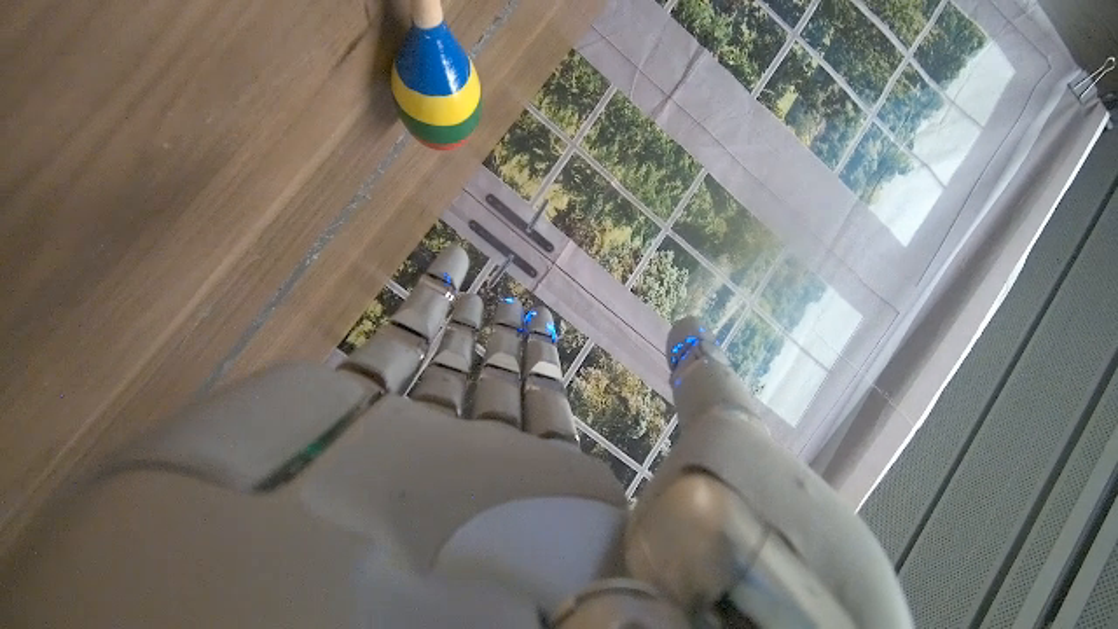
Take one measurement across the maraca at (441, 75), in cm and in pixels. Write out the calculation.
Real span ≈ 5.0 cm
Edge pixels: (392, 75), (476, 75)
Span in the image = 476 - 392 = 84 px
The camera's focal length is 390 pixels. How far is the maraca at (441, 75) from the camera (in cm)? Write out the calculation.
Distance = focal length · real span / span in the image = 390 · 5.0 / 84 = 23.2 cm
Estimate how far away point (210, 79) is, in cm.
15.6
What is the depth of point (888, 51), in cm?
71.1
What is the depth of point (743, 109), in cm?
66.9
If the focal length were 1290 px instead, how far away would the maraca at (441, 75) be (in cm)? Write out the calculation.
Distance = focal length · real span / span in the image = 1290 · 5.0 / 84 = 76.8 cm
